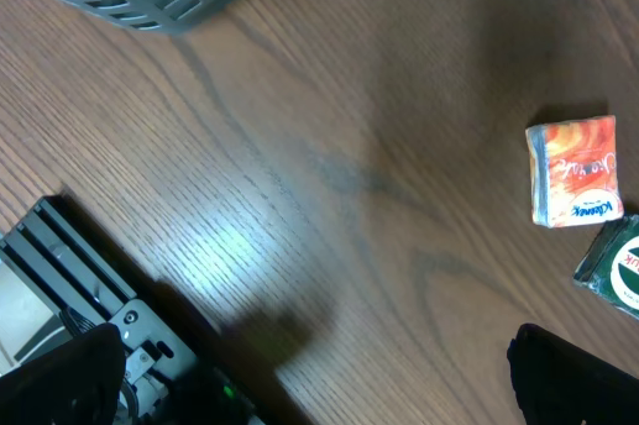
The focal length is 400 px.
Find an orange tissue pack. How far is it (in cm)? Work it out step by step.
Location: (572, 145)
Edges: (569, 122), (578, 224)
Size in the image = √((578 - 569)² + (224 - 122)²) = 102 px
Real size ≈ 7.1 cm
Depth = focal length × real size / size in the image = 400 × 7.1 / 102 = 27.8 cm
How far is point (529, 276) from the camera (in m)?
0.310
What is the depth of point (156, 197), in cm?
31.8
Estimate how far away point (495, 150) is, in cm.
30.5
